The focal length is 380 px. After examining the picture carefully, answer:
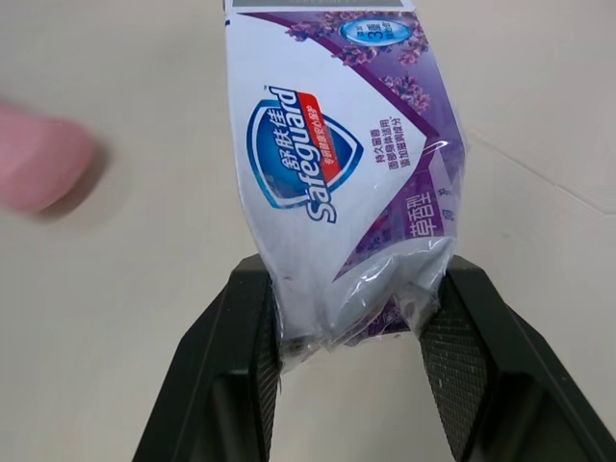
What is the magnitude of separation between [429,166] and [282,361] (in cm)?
5.4

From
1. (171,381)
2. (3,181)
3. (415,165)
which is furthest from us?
(3,181)

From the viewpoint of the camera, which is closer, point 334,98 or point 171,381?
point 171,381

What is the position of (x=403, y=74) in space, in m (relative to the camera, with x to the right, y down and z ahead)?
(0.024, -0.041, 0.097)

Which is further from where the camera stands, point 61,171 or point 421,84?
point 61,171

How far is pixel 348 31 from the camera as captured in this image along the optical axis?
0.327 feet

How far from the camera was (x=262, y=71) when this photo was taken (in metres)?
0.09

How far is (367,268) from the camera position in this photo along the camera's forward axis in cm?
7.7

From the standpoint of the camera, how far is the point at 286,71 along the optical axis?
0.310 ft

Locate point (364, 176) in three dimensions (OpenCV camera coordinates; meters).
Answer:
(0.012, -0.013, 0.086)

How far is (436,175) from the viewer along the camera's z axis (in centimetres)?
8.6

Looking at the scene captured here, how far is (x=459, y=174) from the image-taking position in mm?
87

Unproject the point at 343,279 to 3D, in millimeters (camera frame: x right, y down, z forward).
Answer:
(7, 10, 76)

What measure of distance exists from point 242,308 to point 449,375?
0.04 m

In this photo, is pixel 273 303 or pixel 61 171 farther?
pixel 61 171

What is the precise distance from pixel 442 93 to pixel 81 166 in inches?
5.79

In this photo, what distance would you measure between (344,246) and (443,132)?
4.0 centimetres

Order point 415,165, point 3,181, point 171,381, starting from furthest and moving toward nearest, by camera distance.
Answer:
point 3,181 > point 415,165 > point 171,381

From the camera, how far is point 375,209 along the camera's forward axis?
0.08 m

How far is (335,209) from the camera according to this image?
82 millimetres

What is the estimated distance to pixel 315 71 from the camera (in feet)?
0.31

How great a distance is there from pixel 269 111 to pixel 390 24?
4.5cm

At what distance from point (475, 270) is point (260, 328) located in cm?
4.7
